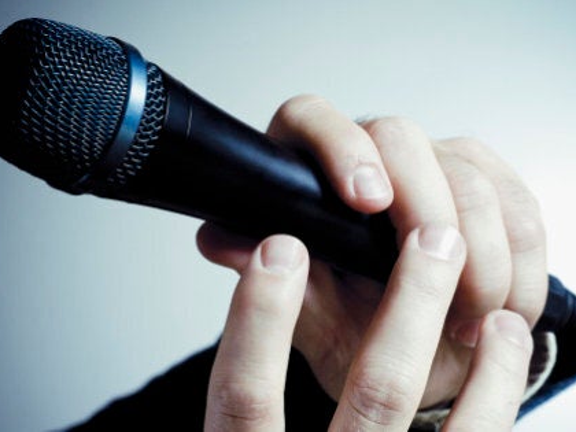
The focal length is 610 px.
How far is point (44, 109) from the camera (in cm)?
18.6
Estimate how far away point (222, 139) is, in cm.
21.6
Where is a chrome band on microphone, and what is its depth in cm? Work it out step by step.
Location: (124, 122)
Endpoints: (89, 191), (141, 56)
Size in the image = √((141 − 89)² + (191 − 56)²) = 145 px
True size ≈ 4.6 cm
Depth = focal length × true size / size in the image = 610 × 4.6 / 145 = 19.4 cm
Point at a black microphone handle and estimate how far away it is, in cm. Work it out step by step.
Location: (265, 192)
Endpoints: (158, 143), (561, 320)
Size in the image = √((561 − 158)² + (320 − 143)²) = 440 px
True size ≈ 16.6 cm
Depth = focal length × true size / size in the image = 610 × 16.6 / 440 = 23.0 cm
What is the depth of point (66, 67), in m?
0.192
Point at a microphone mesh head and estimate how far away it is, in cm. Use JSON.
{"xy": [59, 102], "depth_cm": 18.9}
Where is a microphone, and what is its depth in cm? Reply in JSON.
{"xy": [173, 150], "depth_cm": 20.3}
